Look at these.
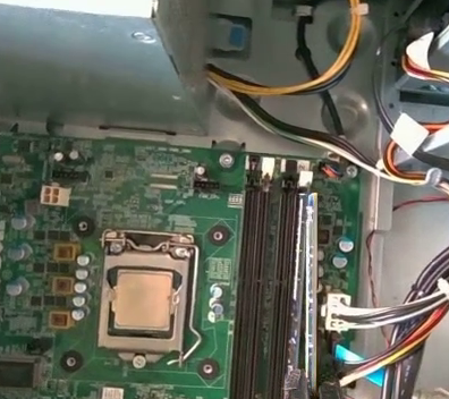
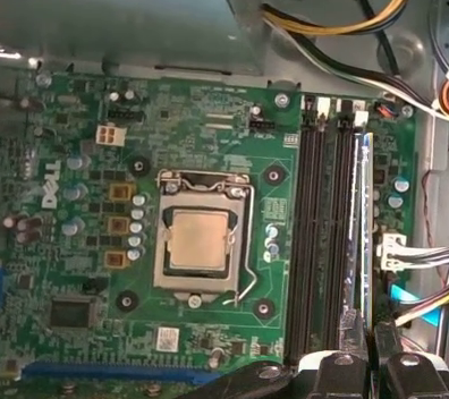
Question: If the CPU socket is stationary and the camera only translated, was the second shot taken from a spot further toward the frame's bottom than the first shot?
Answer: Yes

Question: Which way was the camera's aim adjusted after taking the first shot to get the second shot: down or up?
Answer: Down

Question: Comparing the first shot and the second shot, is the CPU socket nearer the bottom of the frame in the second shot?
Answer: No

